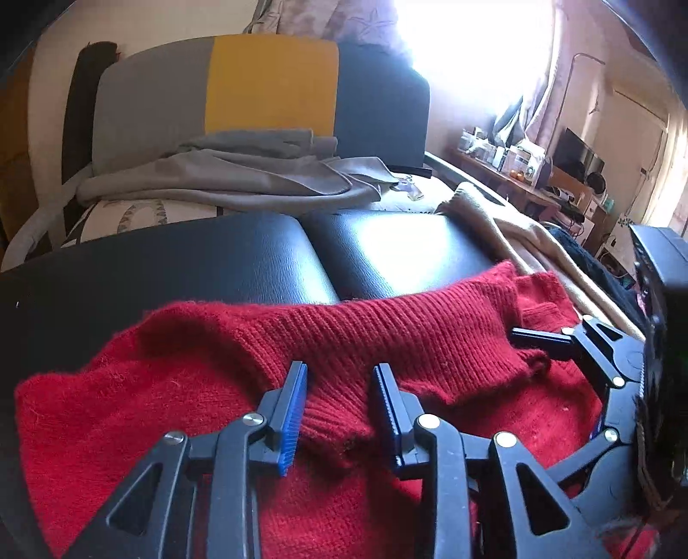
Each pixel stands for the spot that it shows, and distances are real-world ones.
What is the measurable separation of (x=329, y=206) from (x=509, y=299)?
0.440 metres

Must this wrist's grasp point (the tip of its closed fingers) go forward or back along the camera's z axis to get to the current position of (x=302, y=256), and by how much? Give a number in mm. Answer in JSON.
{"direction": "forward", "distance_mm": 102}

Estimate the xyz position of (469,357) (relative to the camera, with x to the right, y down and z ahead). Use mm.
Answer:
(70, 32, 127)

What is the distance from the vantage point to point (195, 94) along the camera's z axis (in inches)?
19.35

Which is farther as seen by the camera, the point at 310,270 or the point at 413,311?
the point at 310,270

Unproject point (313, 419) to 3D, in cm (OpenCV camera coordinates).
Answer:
(-1.1, 5.1, 10.2)

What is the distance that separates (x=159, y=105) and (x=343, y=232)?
72.3cm

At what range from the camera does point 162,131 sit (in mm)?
509

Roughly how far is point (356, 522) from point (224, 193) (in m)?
0.560

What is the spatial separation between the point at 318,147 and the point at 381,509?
0.766 metres

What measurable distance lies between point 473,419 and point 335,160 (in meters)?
0.709

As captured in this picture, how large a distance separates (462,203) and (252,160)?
480 millimetres

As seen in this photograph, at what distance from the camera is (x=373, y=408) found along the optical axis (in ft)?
0.352

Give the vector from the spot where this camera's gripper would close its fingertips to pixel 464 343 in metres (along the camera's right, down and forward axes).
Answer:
(0.069, -0.009, 0.002)

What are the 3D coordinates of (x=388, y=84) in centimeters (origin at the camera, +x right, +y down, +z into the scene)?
(16.7, -71.1, 65.9)

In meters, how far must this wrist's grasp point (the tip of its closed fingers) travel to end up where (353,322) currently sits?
0.024

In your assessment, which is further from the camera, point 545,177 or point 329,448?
point 545,177

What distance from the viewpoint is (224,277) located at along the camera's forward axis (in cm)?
19.7

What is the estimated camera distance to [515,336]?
15.2cm

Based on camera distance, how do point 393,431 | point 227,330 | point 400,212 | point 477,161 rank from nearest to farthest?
1. point 393,431
2. point 227,330
3. point 400,212
4. point 477,161

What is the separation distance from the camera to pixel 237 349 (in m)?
0.114

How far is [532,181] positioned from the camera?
1.128 meters

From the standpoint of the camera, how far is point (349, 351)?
0.123 metres

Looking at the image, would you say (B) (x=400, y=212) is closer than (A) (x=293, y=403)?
No

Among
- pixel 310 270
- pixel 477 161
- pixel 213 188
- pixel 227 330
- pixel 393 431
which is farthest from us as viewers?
pixel 477 161

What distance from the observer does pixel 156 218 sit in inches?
16.31

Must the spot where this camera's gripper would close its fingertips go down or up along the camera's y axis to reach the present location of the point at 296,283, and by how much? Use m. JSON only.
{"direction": "up", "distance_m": 0.046}
